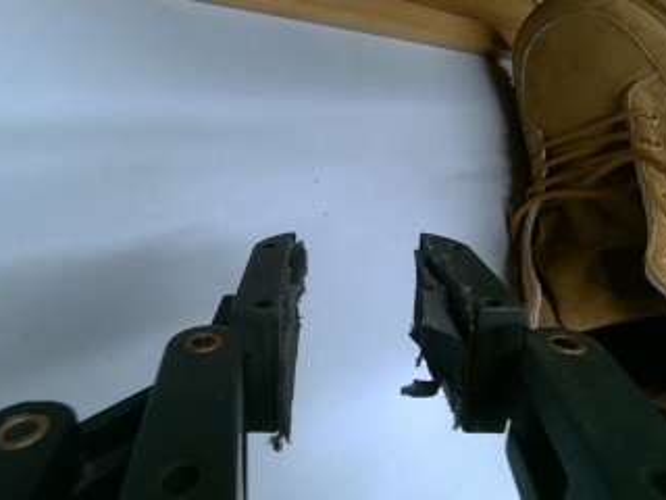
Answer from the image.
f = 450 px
The direct distance between the surface at (369, 46) and the surface at (342, 226) works out to 121 mm.
The scene depth at the surface at (238, 21) is 211 mm.
The distance between the camera and the surface at (142, 223) comes out to 158 mm.
